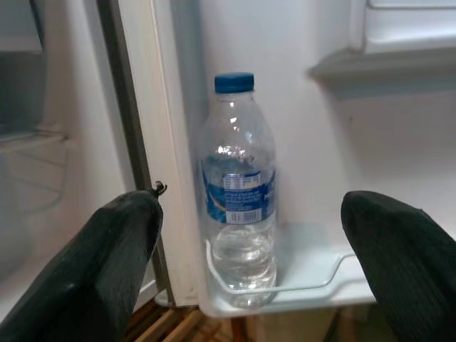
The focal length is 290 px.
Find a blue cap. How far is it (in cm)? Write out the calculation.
Location: (235, 82)
Endpoints: (214, 83), (254, 83)
Apparent size = 254 − 214 = 40 px
Actual size ≈ 2.7 cm
Depth = focal length × actual size / apparent size = 290 × 2.7 / 40 = 19.6 cm
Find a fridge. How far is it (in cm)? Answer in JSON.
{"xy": [107, 96], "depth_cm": 31.5}
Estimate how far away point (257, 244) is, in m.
0.253
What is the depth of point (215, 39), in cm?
25.0
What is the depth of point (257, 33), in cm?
25.1
